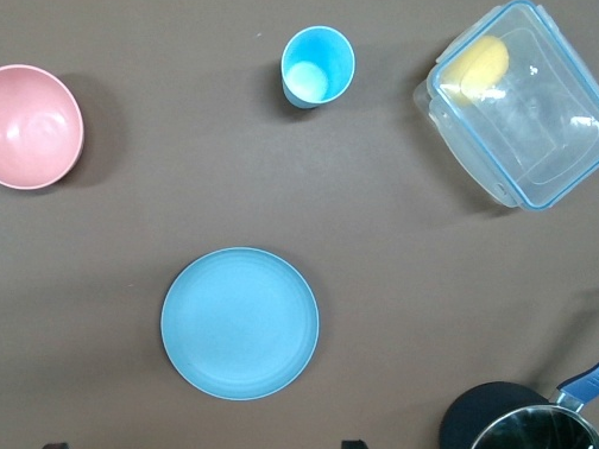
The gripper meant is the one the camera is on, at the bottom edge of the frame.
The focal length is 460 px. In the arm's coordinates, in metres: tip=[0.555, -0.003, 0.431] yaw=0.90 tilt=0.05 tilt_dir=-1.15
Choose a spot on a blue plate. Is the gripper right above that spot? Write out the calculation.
Blue plate: at (239, 315)
Where the gripper would land: (233, 275)
Offset right in the picture ≈ 0.007 m
Offset up in the picture ≈ -0.052 m
Picture right, in the arm's axes = (cos(yaw), sin(yaw)) = (cos(0.90), sin(0.90)) = (0.622, 0.783)
Picture up, in the arm's axes = (-sin(yaw), cos(yaw)) = (-0.783, 0.622)
Move = offset right × picture right + offset up × picture up = 0.007 × (0.622, 0.783) + (-0.052) × (-0.783, 0.622) = (0.045, -0.027) m
Target = tip + move = (0.555, -0.003) + (0.045, -0.027) = (0.600, -0.030) m
Length of the move = √(0.045² + (-0.027)²) = 0.052 m
Lined up (within 0.02 m)? 0.052 ≥ 0.02, so no
